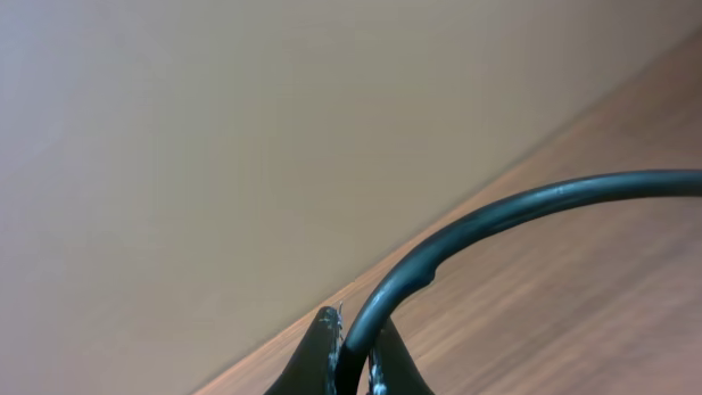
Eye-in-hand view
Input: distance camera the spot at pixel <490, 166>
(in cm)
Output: about 52.5cm
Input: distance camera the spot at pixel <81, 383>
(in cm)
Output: about 47.6cm
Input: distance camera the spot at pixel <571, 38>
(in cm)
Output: about 48.2cm
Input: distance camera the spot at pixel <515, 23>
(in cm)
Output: about 45.4cm
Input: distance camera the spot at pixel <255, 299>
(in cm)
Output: about 50.1cm
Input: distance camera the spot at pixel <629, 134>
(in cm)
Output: about 45.4cm
